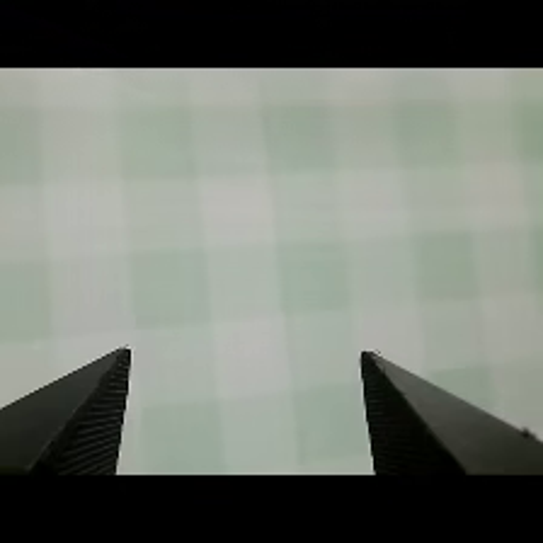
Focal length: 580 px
[request] Compute the depth of the spot at (318, 275) in camera coordinates. (Unit: cm)
[reply] 31.3
[request] How far from the camera would you say the spot at (519, 122) is? (Unit: cm)
[reply] 34.5
[request] How far away does the spot at (340, 250) sit from the point where this was shot? (Unit: cm)
[reply] 31.7
